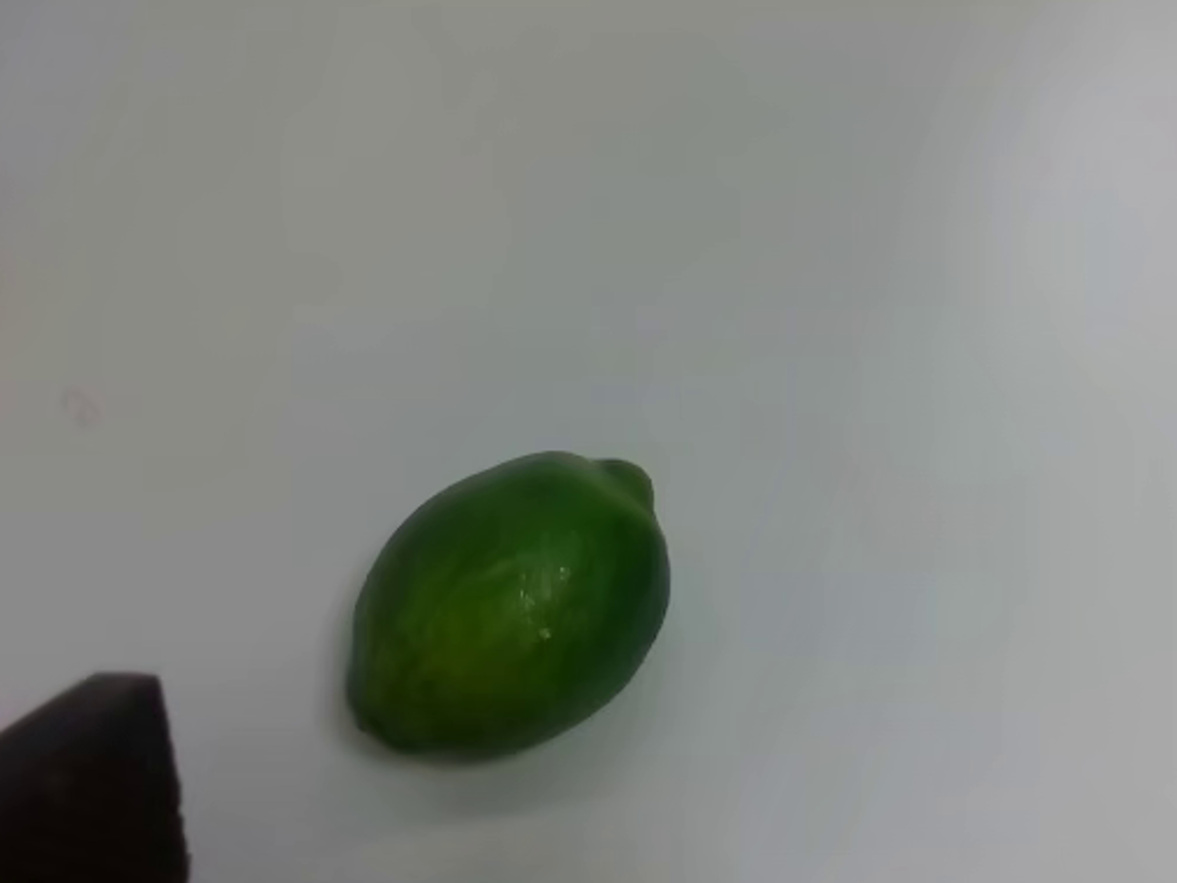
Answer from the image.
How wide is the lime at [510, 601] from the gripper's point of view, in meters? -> roughly 0.076 meters
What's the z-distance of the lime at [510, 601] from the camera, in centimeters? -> Maybe 33.5 centimeters.
